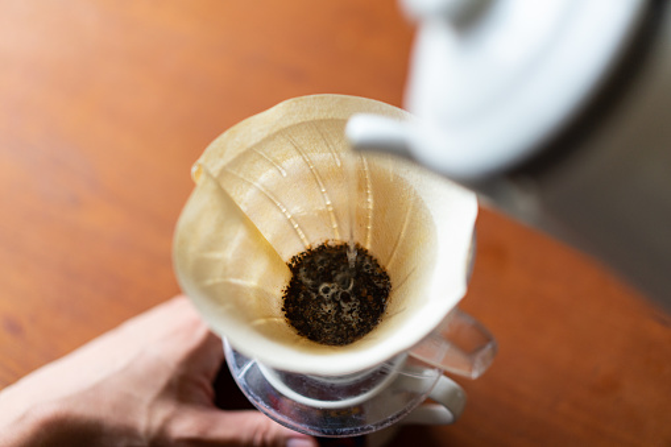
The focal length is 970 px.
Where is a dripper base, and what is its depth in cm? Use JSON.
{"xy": [335, 394], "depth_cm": 43.8}
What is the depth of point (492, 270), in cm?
52.8
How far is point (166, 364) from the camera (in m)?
0.52
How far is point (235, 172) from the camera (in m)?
0.40
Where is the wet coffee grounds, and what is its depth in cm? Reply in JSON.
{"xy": [335, 294], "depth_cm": 45.5}
